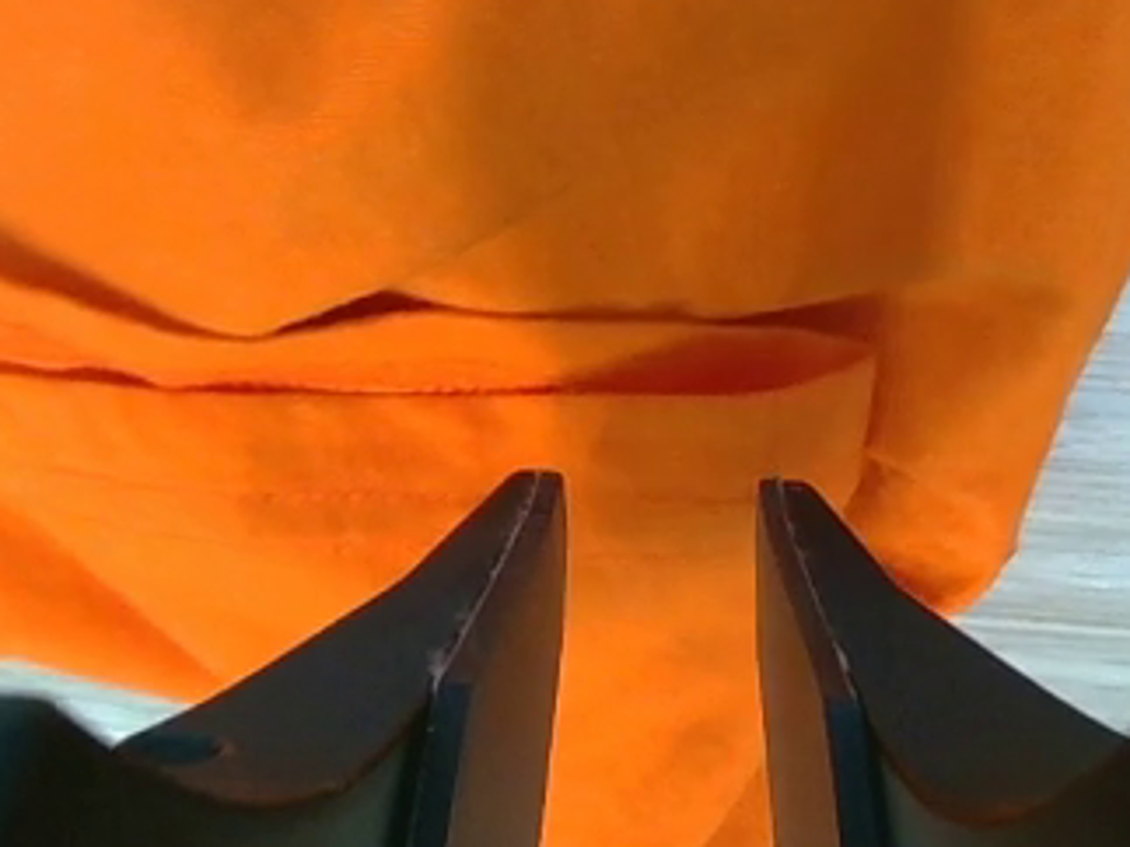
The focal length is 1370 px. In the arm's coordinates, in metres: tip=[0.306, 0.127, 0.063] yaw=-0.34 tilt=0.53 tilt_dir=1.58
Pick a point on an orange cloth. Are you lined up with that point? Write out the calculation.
Orange cloth: at (257, 26)
Going straight down, the gripper lands at: (674, 452)
Error right in the image: about -0.031 m
Error up in the image: about 0.053 m
Image right, in the arm's axes = (cos(yaw), sin(yaw)) = (cos(-0.34), sin(-0.34)) = (0.943, -0.333)
Image up, in the arm's axes = (-sin(yaw), cos(yaw)) = (0.333, 0.943)
Move = error right * image right + error up * image up = -0.031 * (0.943, -0.333) + 0.053 * (0.333, 0.943) = (-0.012, 0.060) m
New position = tip + move = (0.306, 0.127) + (-0.012, 0.060) = (0.294, 0.187) m
Distance to move = sqrt((-0.012)^2 + 0.060^2) = 0.061 m
Lined up (within 0.02 m)? 0.061 >= 0.02, so no
